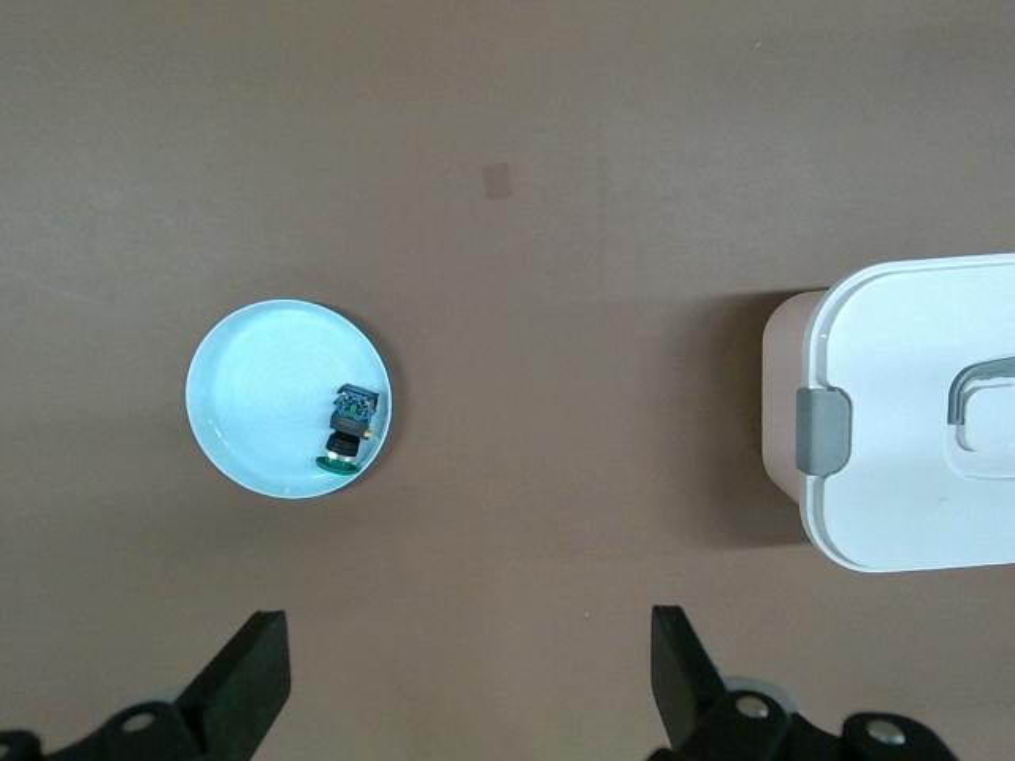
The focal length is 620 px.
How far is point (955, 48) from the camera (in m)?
0.56
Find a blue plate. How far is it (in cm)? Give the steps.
Position in the image: (254, 397)
Endpoints: (186, 399), (392, 399)
Size in pixels = 392 - 186 = 206 px
Actual size ≈ 18.7 cm
Distance = focal length · actual size / size in pixels = 620 · 18.7 / 206 = 56.3 cm
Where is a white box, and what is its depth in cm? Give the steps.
Position in the image: (920, 349)
Endpoints: (888, 263), (888, 571)
Size in pixels = 571 - 263 = 308 px
Actual size ≈ 23.0 cm
Distance = focal length · actual size / size in pixels = 620 · 23.0 / 308 = 46.3 cm
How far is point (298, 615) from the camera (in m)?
0.61
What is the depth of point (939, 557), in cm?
46.3
